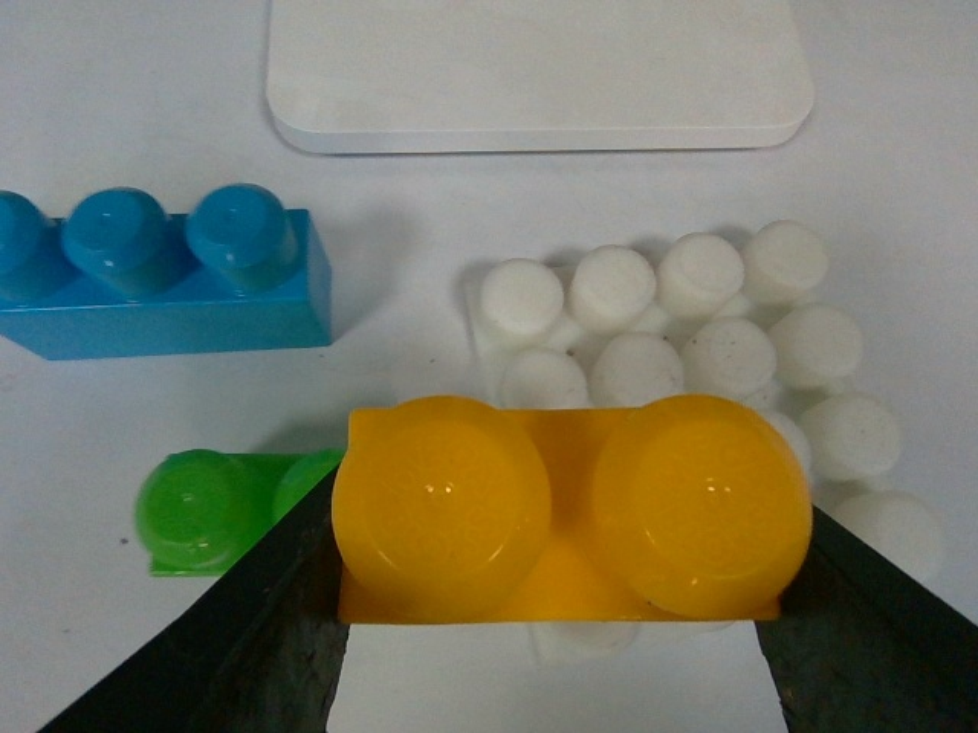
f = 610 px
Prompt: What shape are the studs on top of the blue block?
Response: They are round, like short cylinders.

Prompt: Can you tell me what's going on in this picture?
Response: A gripper with dark fingers holds a yellow-orange toy brick above a pale surface with blue, green and white studded bricks and a flat white object with rounded corners.

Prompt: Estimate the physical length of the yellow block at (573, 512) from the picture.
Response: Best guess, 5.8cm.

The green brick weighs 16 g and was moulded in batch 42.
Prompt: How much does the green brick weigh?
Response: 16 g

